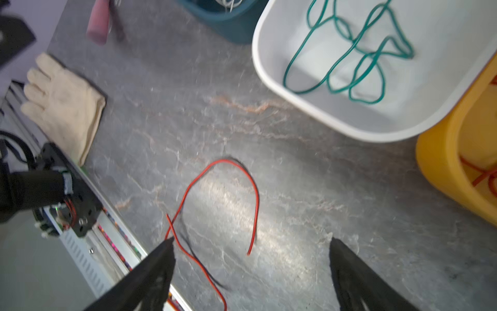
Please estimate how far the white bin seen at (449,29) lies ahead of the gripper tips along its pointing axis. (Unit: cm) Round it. 14 centimetres
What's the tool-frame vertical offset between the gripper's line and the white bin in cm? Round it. 11 centimetres up
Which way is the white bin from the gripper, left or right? right
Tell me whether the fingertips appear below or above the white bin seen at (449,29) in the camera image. below
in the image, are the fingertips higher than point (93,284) yes
